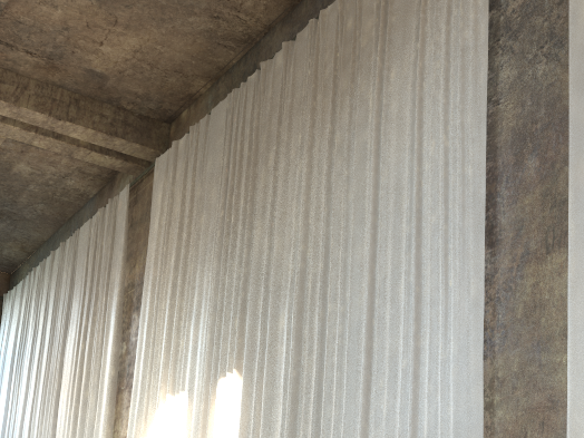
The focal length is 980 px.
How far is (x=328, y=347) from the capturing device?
1032 cm

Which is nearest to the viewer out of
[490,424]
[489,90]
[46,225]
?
[490,424]

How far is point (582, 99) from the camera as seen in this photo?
8.19 m

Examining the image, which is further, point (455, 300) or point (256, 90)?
point (256, 90)

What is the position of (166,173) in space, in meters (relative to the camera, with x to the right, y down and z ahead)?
(-1.99, -0.71, 15.77)

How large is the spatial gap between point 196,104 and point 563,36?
7.93 metres

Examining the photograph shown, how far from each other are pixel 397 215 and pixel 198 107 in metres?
6.52

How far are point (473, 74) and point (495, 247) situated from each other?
1733 millimetres

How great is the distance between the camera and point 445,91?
9.81 metres

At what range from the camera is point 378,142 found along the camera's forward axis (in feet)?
34.8

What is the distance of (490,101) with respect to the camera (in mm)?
9459

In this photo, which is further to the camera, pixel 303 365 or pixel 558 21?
pixel 303 365

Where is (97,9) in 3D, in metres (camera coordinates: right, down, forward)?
(-2.66, -2.82, 13.85)

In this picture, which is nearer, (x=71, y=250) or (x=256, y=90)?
(x=256, y=90)

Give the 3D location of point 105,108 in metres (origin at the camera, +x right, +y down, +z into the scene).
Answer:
(-3.00, -1.75, 16.07)

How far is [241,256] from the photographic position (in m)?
12.7

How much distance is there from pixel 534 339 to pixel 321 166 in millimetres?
4124

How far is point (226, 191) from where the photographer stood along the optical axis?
13622 millimetres

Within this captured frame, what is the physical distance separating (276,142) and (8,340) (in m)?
11.8

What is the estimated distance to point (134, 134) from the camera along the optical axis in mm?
16195

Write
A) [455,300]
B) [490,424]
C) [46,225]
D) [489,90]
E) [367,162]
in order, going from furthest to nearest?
[46,225] → [367,162] → [489,90] → [455,300] → [490,424]

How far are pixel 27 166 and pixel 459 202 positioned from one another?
11269 millimetres

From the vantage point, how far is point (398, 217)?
9922 mm
